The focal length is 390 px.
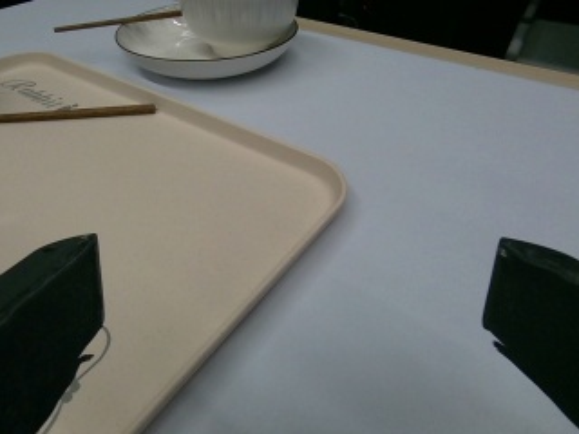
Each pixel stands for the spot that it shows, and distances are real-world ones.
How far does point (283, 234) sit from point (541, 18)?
1.704 m

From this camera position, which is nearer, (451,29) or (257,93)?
(257,93)

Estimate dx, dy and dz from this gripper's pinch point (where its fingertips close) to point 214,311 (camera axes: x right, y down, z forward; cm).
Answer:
(-3.4, 3.9, 7.3)

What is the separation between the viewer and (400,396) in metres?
0.166

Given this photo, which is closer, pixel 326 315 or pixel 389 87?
pixel 326 315

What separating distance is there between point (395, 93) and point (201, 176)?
193 millimetres

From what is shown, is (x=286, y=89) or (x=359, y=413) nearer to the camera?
(x=359, y=413)

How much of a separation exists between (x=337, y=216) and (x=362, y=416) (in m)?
0.114

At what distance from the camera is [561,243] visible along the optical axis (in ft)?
0.759

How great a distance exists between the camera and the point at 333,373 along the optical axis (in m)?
0.171

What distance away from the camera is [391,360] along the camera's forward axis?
0.176 m

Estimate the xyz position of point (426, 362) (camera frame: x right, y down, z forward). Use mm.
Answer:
(59, 63, 177)

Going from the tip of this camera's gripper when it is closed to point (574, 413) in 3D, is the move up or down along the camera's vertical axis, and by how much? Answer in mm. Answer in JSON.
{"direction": "down", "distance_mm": 30}

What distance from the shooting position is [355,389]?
6.56 inches

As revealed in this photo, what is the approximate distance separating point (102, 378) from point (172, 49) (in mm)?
335

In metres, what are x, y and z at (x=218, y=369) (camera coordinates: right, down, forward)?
(-0.031, 0.067, 0.169)

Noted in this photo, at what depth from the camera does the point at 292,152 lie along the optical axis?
26.4 cm

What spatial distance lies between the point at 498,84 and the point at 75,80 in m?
0.386

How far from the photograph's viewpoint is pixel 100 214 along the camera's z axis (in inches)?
9.01

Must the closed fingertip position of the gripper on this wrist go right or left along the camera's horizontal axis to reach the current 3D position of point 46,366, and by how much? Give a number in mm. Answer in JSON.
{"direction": "left", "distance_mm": 41}

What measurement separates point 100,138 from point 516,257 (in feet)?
0.935

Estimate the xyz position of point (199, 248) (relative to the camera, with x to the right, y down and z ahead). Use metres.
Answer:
(-0.050, 0.017, 0.213)

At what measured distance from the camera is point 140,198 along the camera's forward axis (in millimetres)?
240

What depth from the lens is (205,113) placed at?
0.966ft

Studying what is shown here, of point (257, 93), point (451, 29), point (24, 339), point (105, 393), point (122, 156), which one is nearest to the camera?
point (24, 339)

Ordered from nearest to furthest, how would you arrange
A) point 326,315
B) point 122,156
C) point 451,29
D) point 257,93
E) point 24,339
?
point 24,339
point 326,315
point 122,156
point 257,93
point 451,29

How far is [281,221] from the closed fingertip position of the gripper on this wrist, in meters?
0.118
